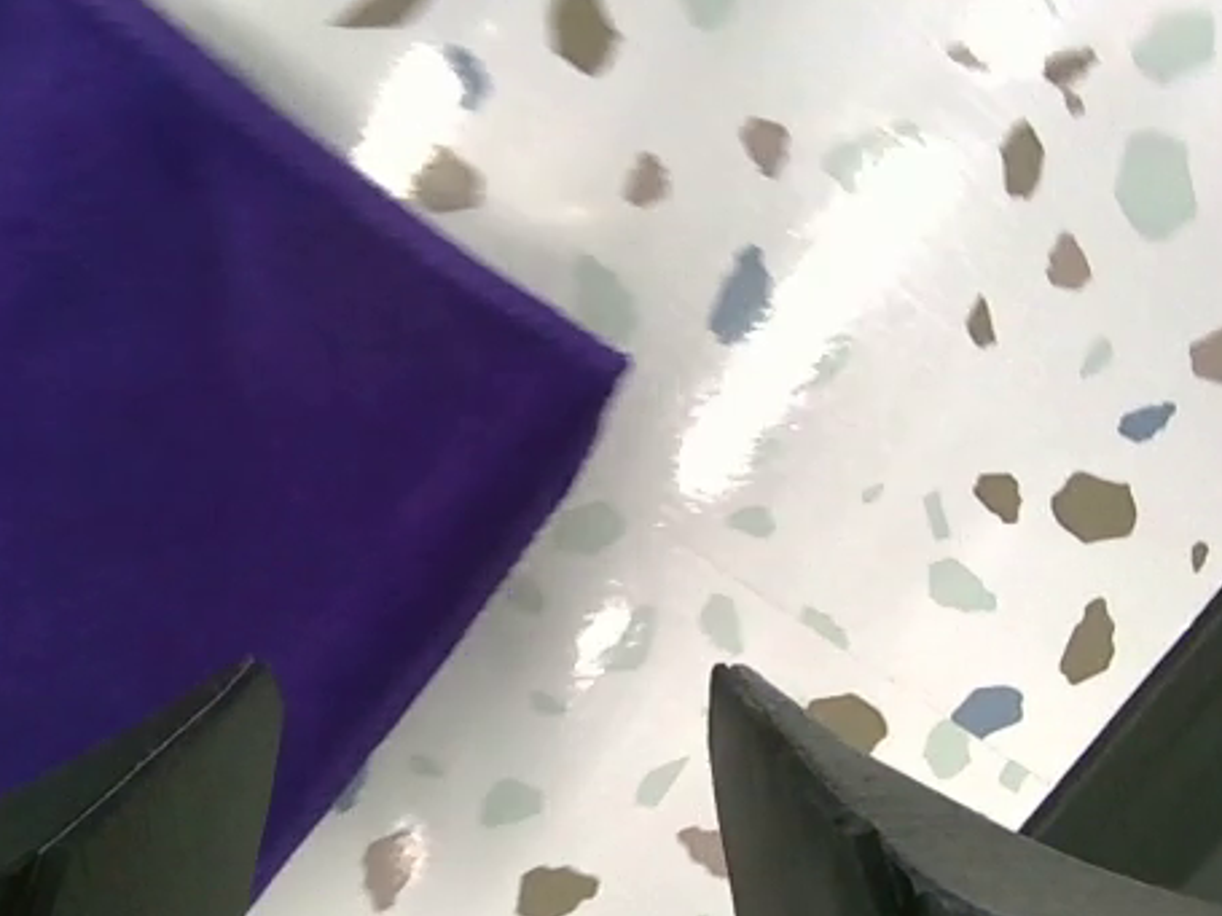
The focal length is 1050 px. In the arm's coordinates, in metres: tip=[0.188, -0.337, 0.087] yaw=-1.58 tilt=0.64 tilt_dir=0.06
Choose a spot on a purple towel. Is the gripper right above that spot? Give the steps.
Purple towel: at (79, 396)
Spot straight below the gripper: (519, 551)
Offset right in the image ≈ -0.087 m
Offset up in the image ≈ 0.033 m
Image right, in the arm's axes = (cos(yaw), sin(yaw)) = (cos(-1.58), sin(-1.58)) = (-0.009, -1.000)
Image up, in the arm's axes = (-sin(yaw), cos(yaw)) = (1.000, -0.009)
Move = offset right * image right + offset up * image up = -0.087 * (-0.009, -1.000) + 0.033 * (1.000, -0.009) = (0.034, 0.087) m
Goal = tip + move = (0.188, -0.337) + (0.034, 0.087) = (0.222, -0.250) m
Length of the move = sqrt(0.034^2 + 0.087^2) = 0.093 m
Lined up (within 0.02 m)? 0.093 >= 0.02, so no
